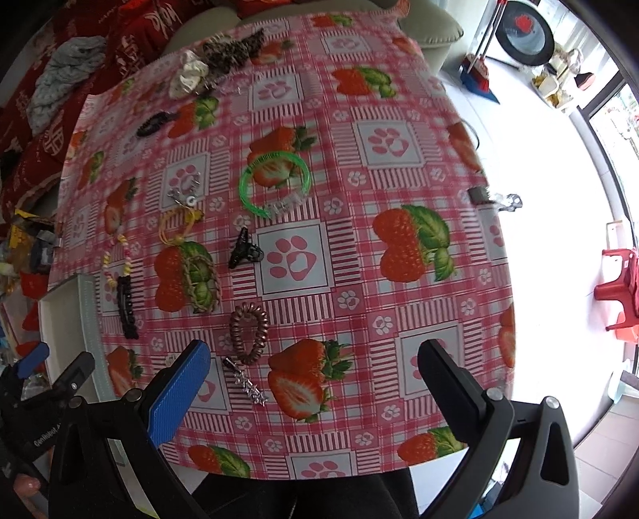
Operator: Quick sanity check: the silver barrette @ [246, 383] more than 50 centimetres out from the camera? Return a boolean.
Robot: False
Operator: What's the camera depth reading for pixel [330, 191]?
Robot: 24.3 centimetres.
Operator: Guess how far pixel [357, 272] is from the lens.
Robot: 23.0 centimetres.
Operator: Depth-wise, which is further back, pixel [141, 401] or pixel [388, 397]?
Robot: Pixel [388, 397].
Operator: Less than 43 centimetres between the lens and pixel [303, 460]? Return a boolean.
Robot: True
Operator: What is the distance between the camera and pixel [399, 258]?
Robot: 23.1 centimetres.
